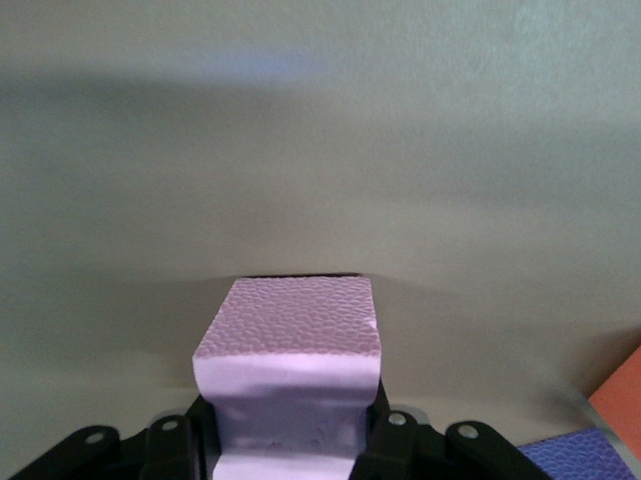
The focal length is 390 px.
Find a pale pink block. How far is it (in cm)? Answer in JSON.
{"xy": [287, 354], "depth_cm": 11.8}
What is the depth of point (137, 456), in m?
0.105
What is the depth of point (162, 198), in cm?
16.2
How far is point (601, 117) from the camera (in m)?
0.150
